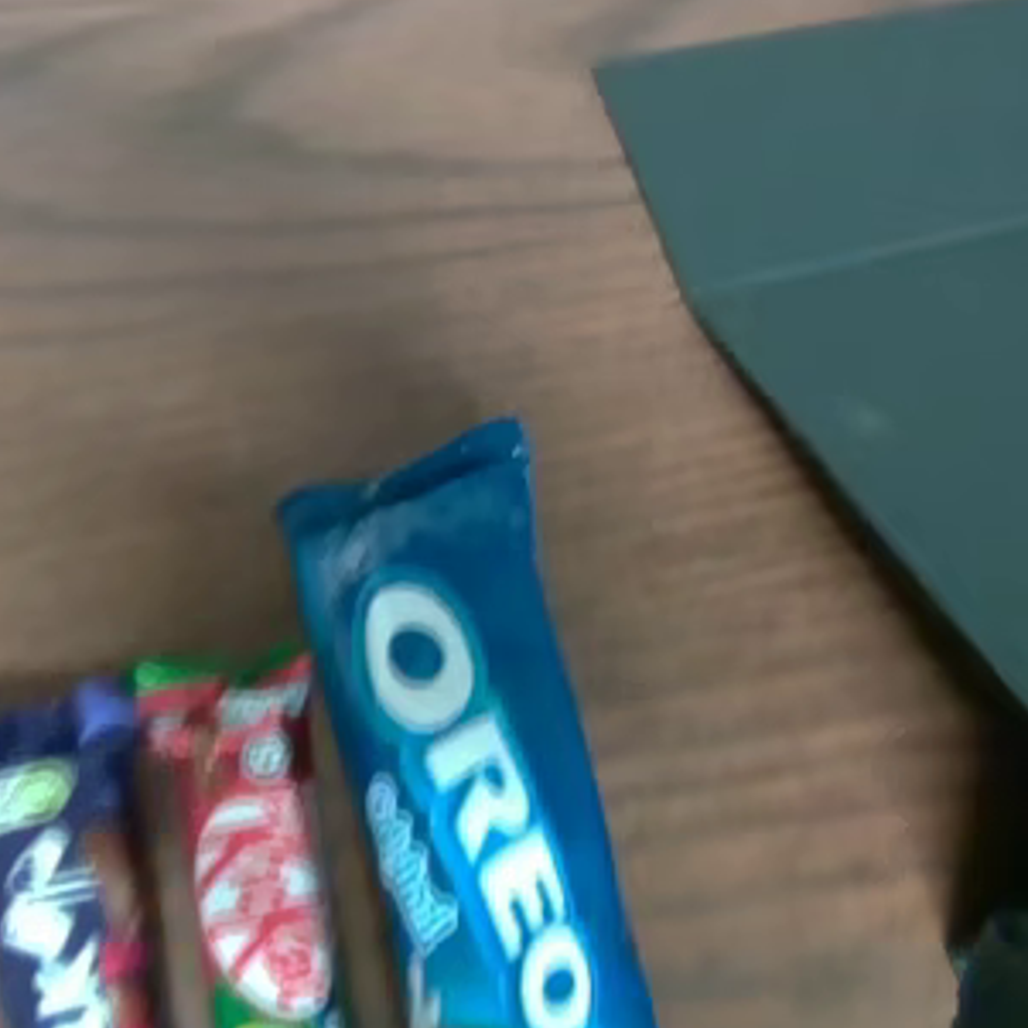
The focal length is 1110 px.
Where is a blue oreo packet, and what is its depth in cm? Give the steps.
Position in the image: (414, 554)
Edge pixels: (373, 853), (599, 801)
Size in pixels = sqrt((599 - 373)**2 + (853 - 801)**2) = 232 px
Actual size ~ 4.3 cm
Distance = focal length * actual size / size in pixels = 1110 * 4.3 / 232 = 20.6 cm
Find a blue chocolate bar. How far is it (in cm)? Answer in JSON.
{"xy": [35, 763], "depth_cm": 21.5}
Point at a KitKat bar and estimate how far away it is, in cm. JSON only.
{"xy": [223, 715], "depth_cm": 22.4}
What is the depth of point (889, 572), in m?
0.265
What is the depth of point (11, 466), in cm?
25.7
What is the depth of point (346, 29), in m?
0.307
